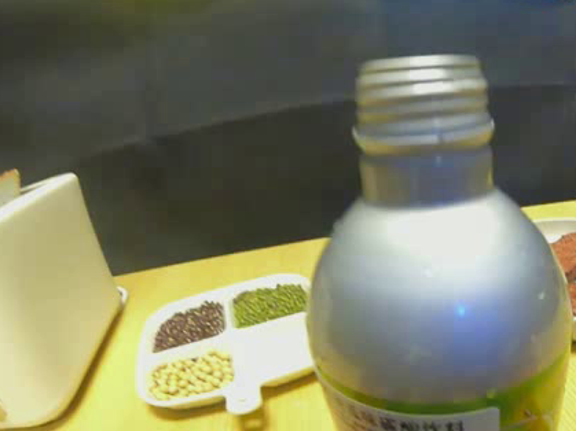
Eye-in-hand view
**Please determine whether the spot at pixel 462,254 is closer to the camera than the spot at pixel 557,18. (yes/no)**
Yes.

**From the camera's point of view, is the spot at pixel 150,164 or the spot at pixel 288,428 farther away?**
The spot at pixel 150,164.

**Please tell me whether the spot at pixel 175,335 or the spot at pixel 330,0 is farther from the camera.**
The spot at pixel 330,0.

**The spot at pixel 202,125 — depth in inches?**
22.6 in.

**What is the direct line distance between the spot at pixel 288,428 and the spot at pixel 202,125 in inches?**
17.7 in.

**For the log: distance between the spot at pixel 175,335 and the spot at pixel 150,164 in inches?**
12.3 in.

